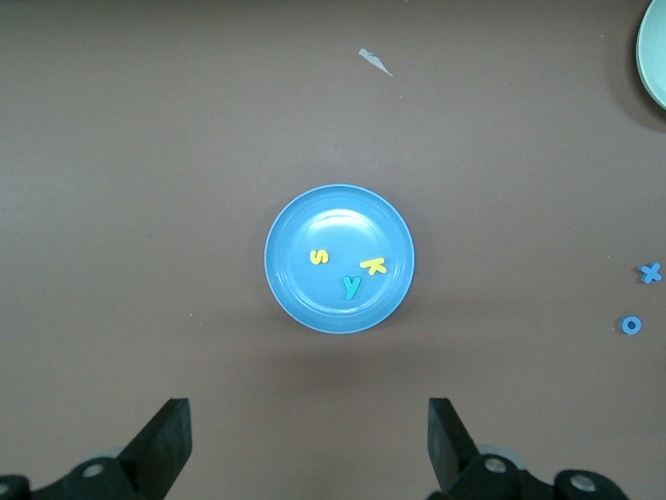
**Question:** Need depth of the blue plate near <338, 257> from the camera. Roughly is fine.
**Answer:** 549 mm

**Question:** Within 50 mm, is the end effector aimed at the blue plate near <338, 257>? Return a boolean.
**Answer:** true

